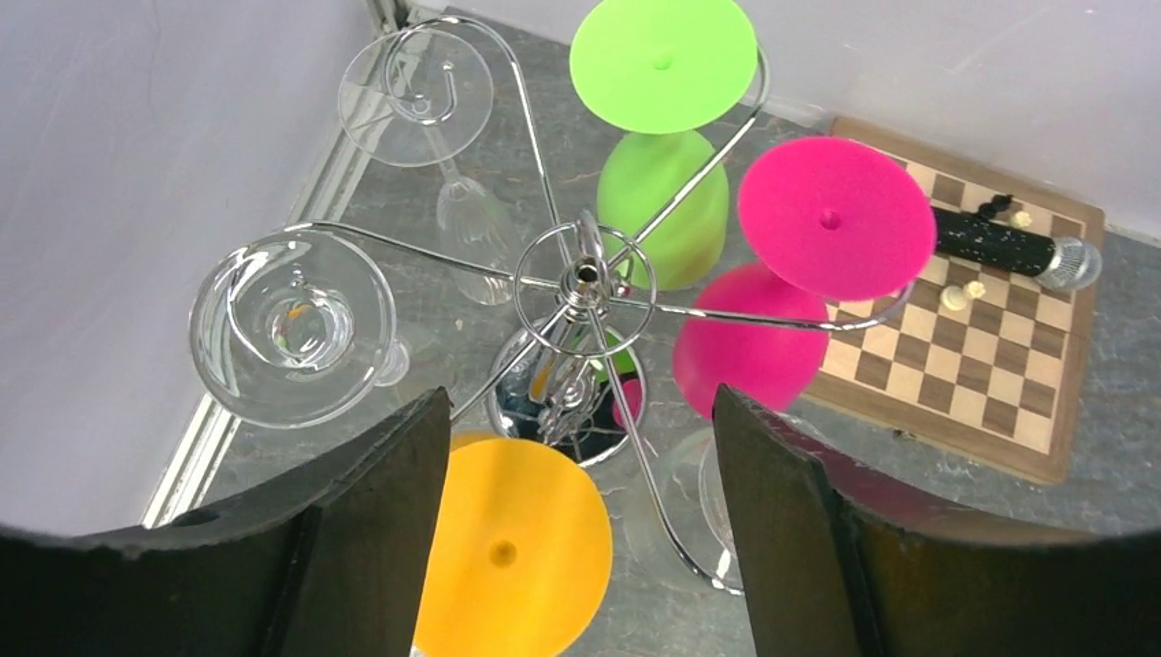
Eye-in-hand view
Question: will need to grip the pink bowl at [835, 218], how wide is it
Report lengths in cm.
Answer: 7.5 cm

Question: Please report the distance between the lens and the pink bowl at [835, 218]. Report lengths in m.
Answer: About 0.233 m from the camera.

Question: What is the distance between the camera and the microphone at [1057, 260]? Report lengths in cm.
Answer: Roughly 52.9 cm from the viewpoint.

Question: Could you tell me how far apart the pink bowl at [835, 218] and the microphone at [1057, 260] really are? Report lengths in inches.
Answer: Approximately 17.3 in.

